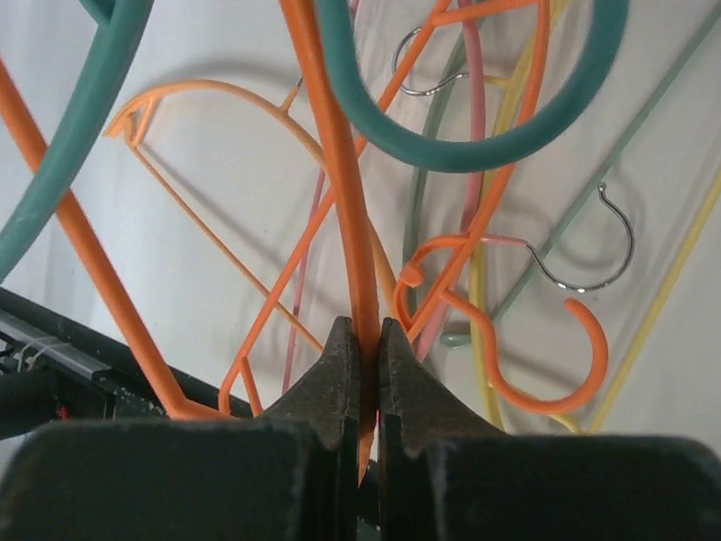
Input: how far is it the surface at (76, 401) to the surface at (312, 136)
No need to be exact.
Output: 37 centimeters
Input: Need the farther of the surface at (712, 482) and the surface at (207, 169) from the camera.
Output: The surface at (207, 169)
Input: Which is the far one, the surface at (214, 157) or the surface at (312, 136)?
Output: The surface at (214, 157)
